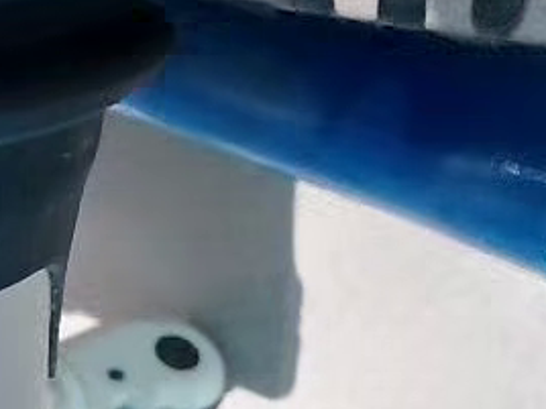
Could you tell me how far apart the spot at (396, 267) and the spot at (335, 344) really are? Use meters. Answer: About 0.080m, straight-line.
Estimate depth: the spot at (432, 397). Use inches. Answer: It's roughly 17.8in from the lens.
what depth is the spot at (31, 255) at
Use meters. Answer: Maybe 0.087m.
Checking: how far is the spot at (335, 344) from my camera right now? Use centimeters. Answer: The spot at (335, 344) sits about 48.3cm away.
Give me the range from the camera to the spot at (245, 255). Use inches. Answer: About 20.0in.
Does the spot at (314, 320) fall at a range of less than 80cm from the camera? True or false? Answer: true
